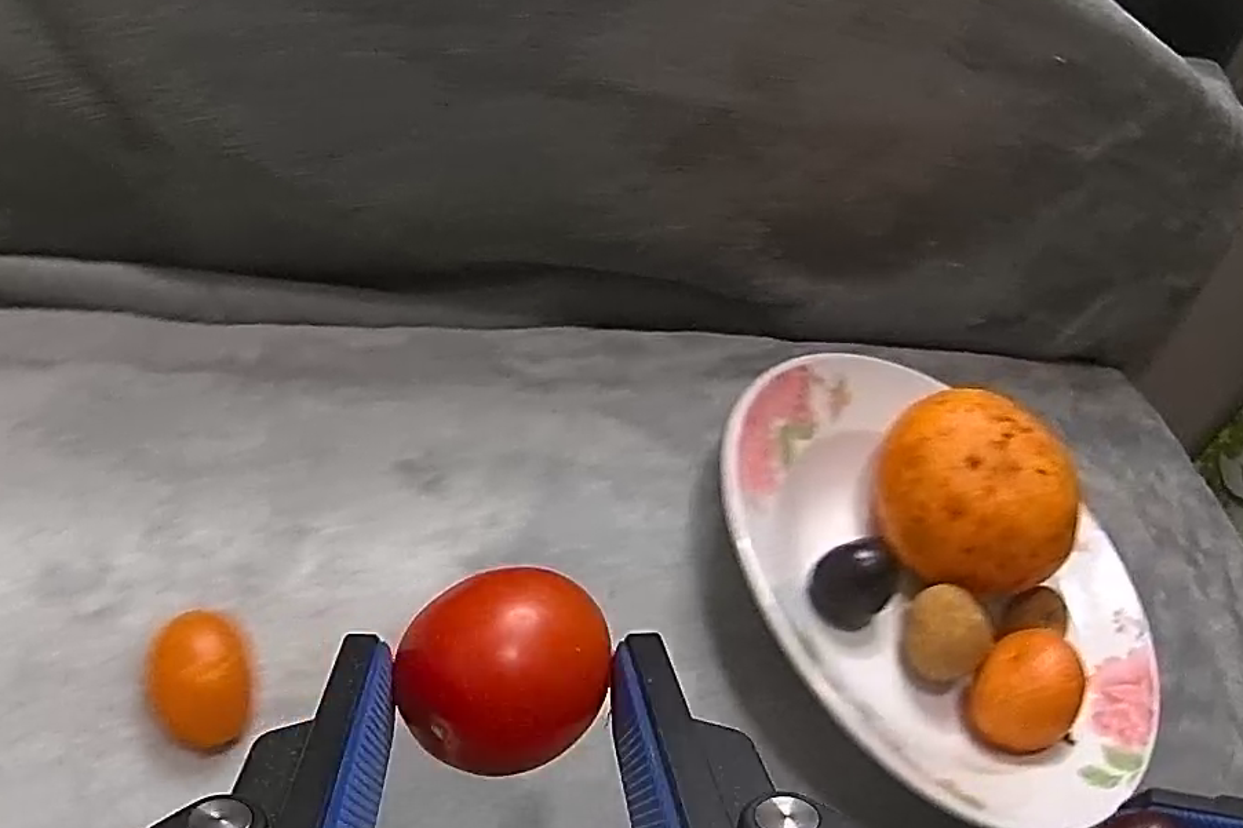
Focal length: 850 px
Measuring distance in pixels from the image's bottom edge, which of the much smaller orange fruit seen at (201, 659) or the large orange seen at (974, 491) is farther?
=> the large orange
Swinging the camera to the right, is the much smaller orange fruit seen at (201, 659) lost from view later or earlier than the middle of the current shot?
=> earlier
From the viewpoint of someone standing in front of the camera but facing toward the lens, on which side, right or left, does the much smaller orange fruit seen at (201, 659) sit relative to the large orange seen at (974, 491)?
=> right
Dragging a cursor across the photo from the right edge to the left edge, which would it pass first, the large orange seen at (974, 491) or the red tomato seen at (507, 659)?
=> the large orange
Is it a mistake to try to cover the large orange seen at (974, 491) with a cloth cut exactly to the outline of the much smaller orange fruit seen at (201, 659)?
=> yes
First claim: the red tomato seen at (507, 659) is closer to the camera than the large orange seen at (974, 491). Second claim: the large orange seen at (974, 491) is closer to the camera than the red tomato seen at (507, 659). Which should be accepted, the first claim or the second claim?
=> the first claim
